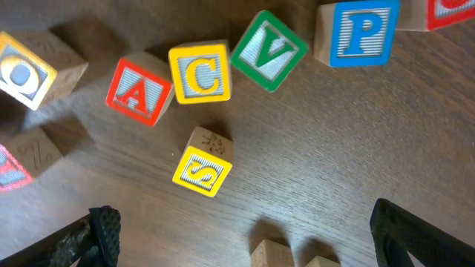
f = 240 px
Prompt: Robot self-check: advance 3.7 cm in gripper direction; still short of the yellow cube located at (198, 59)? True or false?
Response: True.

Prompt: How do I get my jaws over to the small cube located at (43, 67)? Need all three directions. Measure in cm.
Response: Left: 10.3 cm; up: 4.8 cm; forward: 5.9 cm.

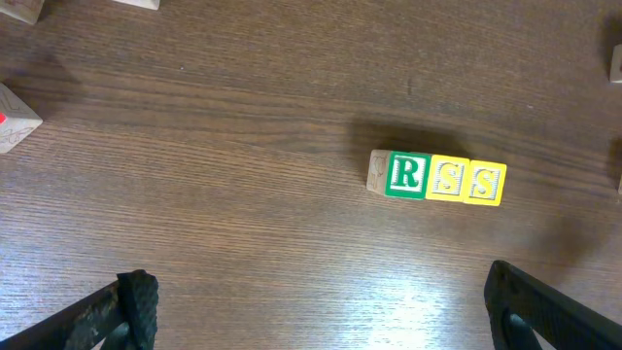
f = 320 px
Prompt: Robot self-check: advance 20 cm in gripper direction; still short of the green-bordered cube located at (398, 168)? True or false?
Response: False.

